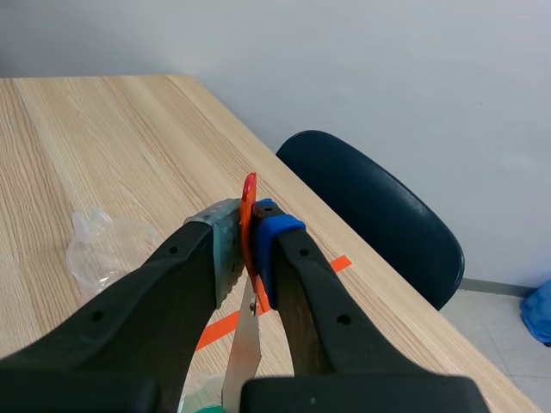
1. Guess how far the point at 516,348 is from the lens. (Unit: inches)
58.2
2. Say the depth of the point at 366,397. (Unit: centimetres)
4.2
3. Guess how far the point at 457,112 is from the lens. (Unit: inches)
39.4
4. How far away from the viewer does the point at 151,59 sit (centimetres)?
86.0
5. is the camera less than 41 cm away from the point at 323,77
no
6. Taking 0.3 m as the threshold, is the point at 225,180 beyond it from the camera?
yes
